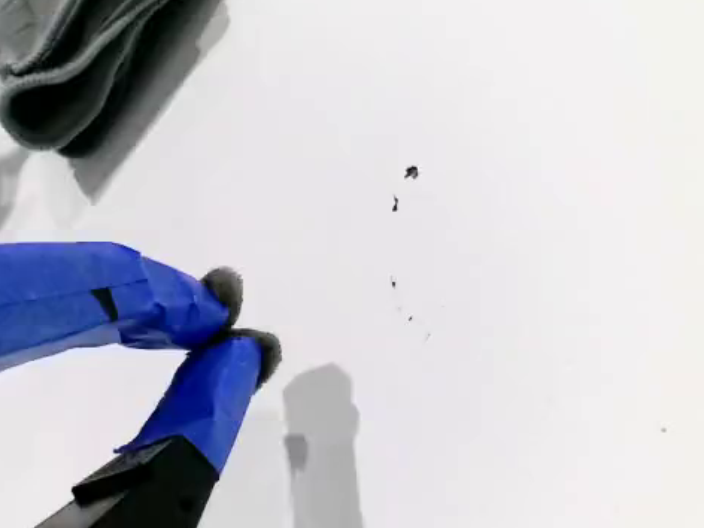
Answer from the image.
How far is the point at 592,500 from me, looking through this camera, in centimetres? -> 11.3 centimetres
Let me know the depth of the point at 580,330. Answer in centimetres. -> 12.2 centimetres
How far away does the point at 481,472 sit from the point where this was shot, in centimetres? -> 12.4 centimetres
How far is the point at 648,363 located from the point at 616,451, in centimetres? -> 1.5 centimetres
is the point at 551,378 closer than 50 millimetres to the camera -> no
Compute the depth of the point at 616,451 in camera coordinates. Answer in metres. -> 0.113 metres
